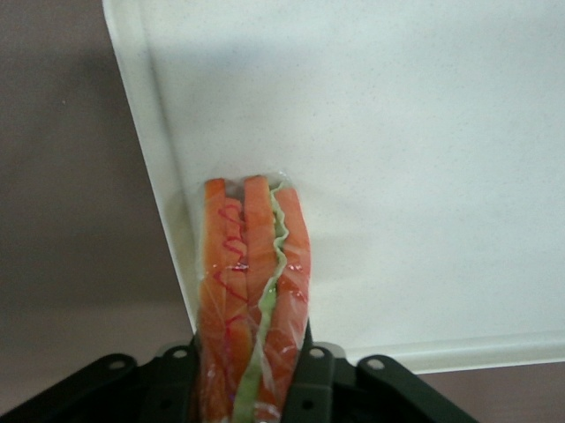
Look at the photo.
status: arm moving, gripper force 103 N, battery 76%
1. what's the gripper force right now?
the gripper force is 103 N.
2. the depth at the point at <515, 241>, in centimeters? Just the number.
20.8
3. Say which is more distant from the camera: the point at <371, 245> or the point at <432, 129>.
point at <371, 245>
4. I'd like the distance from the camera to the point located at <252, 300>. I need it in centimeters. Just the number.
12.5
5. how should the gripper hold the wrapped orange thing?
squeeze it gently from both sides, since the thin plastic could slip or tear.
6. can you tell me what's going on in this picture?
a black gripper is around a clear plastic packet of orange sticks with a wavy green strip and a red squiggle, over the edge of a white tray.
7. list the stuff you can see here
a plastic-wrapped orange and green item, a white tray, black gripper fingers and a brownish surface.
